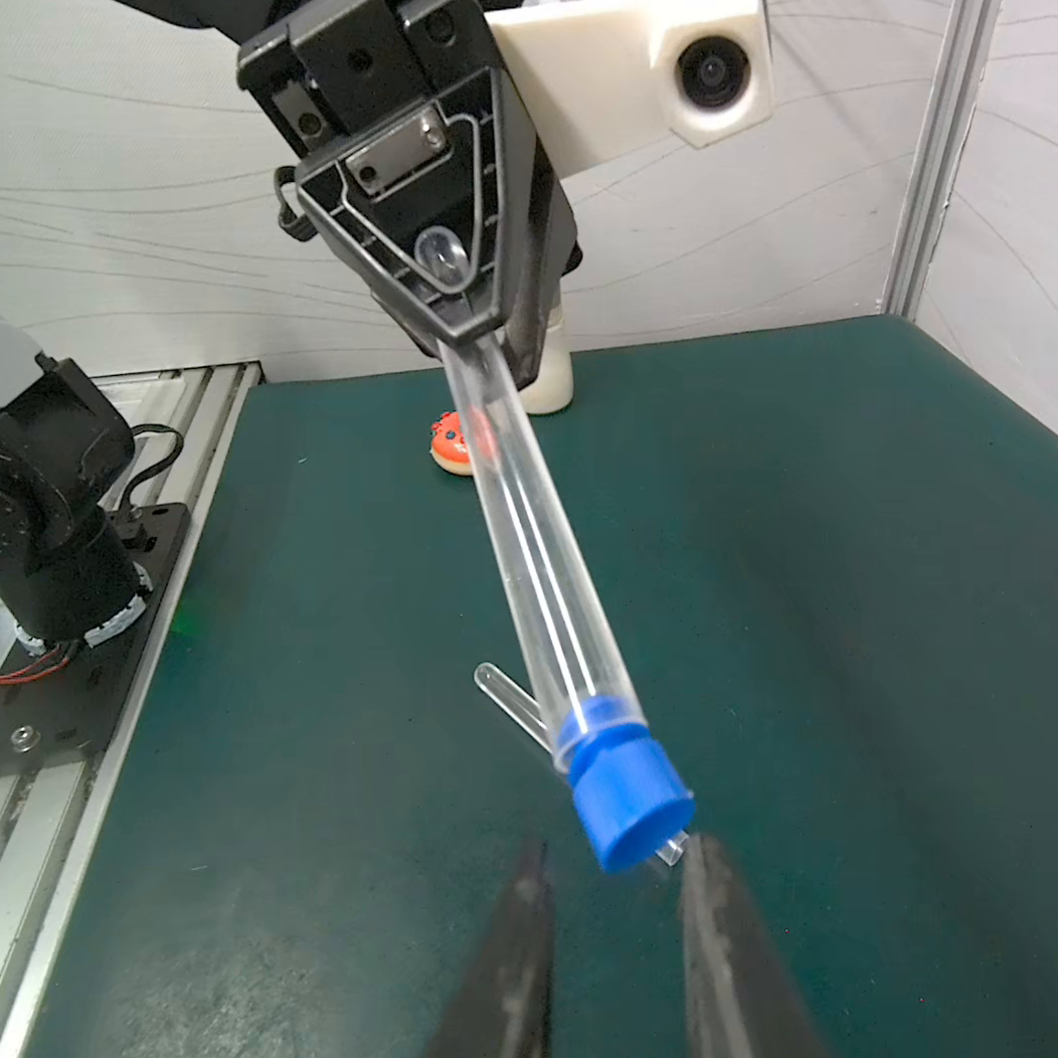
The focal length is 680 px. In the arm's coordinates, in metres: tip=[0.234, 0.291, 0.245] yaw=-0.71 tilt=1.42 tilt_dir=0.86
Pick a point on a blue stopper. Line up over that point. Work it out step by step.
Blue stopper: pixel (632, 805)
Spot straight below the gripper: (615, 879)
Offset right in the image ≈ 0.002 m
Offset up in the image ≈ 0.006 m
Image right, in the arm's axes = (cos(yaw), sin(yaw)) = (cos(-0.71), sin(-0.71)) = (0.758, -0.652)
Image up, in the arm's axes = (-sin(yaw), cos(yaw)) = (0.652, 0.758)
Move = offset right × image right + offset up × image up = 0.002 × (0.758, -0.652) + 0.006 × (0.652, 0.758) = (0.005, 0.003) m
New position = tip + move = (0.234, 0.291) + (0.005, 0.003) = (0.239, 0.294) m
Length of the move = √(0.005² + 0.003²) = 0.006 m
Lined up to begin with (within 0.02 m)? 0.006 < 0.02, so yes
